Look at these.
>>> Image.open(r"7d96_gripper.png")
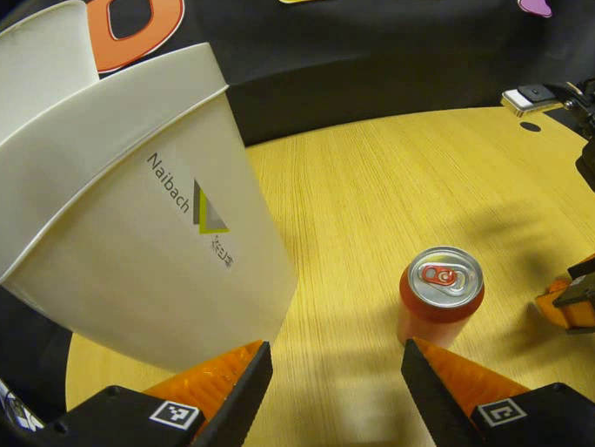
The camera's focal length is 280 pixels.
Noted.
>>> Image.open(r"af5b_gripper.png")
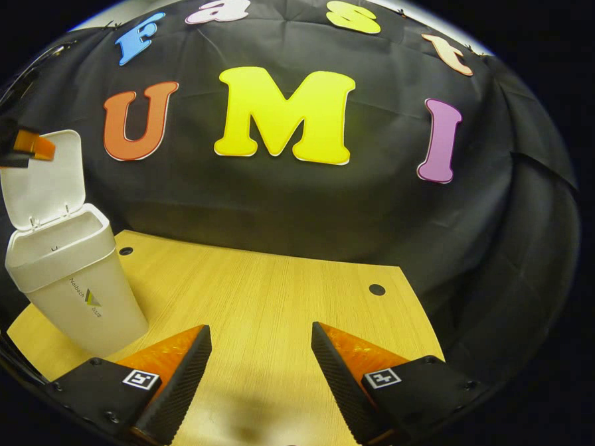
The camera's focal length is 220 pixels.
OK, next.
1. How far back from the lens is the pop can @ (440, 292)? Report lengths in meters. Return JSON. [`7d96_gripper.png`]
{"estimate_m": 0.147}
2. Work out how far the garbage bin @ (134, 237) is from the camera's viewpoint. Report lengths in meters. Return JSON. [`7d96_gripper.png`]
{"estimate_m": 0.123}
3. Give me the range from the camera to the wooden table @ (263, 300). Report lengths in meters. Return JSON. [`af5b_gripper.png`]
{"estimate_m": 0.474}
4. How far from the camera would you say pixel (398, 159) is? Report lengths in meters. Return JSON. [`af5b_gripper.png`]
{"estimate_m": 0.523}
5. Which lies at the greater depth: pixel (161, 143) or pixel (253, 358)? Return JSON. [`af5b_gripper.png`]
{"estimate": "pixel (161, 143)"}
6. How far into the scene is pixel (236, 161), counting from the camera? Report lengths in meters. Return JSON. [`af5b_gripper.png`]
{"estimate_m": 0.517}
